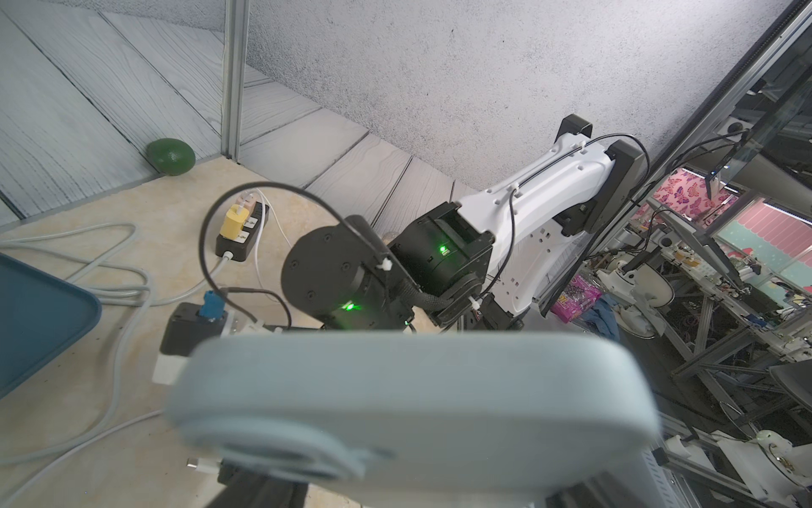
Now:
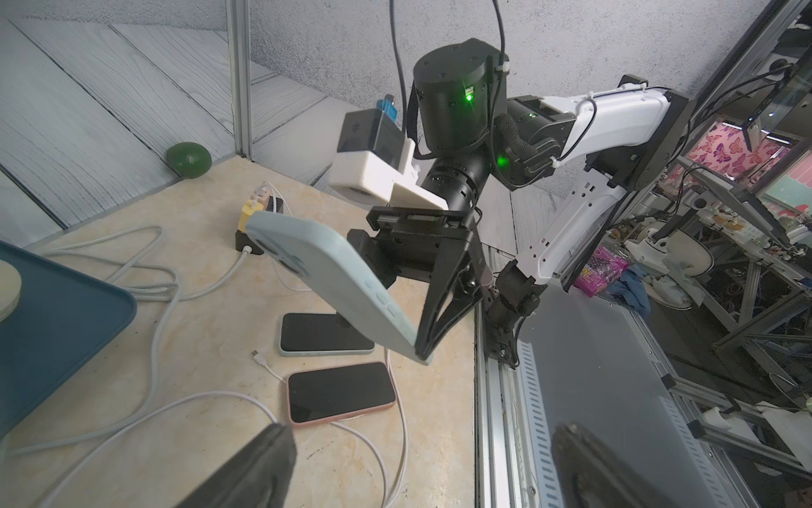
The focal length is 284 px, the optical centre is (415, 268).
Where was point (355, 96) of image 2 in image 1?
[350, 111]
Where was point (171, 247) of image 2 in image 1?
[145, 248]
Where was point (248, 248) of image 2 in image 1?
[229, 254]
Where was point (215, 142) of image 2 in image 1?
[200, 141]
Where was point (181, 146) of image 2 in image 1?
[164, 142]
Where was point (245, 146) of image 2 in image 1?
[232, 147]
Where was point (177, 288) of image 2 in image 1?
[149, 292]
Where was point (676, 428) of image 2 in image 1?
[642, 455]
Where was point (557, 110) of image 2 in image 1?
moved
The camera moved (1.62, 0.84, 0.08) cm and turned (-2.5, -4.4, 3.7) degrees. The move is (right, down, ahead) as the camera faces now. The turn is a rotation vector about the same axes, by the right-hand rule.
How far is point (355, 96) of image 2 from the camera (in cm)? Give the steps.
Match in image 1: (350, 111)
Lens distortion: small, but non-square pixels can throw off triangulation
Depth ≈ 69.6 cm
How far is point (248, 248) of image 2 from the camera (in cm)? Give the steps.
Match in image 1: (229, 254)
Lens distortion: small
With the camera's turn undone = (229, 254) rotated by (2.5, 4.4, -3.7) degrees = (257, 253)
Parallax in x = 257 − 248 = 9 px, too small to triangulate
Depth ≈ 51.0 cm
